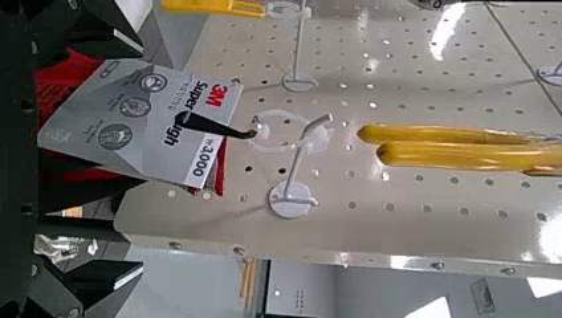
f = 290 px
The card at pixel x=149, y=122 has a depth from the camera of 15.3 centimetres.
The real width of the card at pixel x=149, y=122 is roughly 8.4 centimetres.
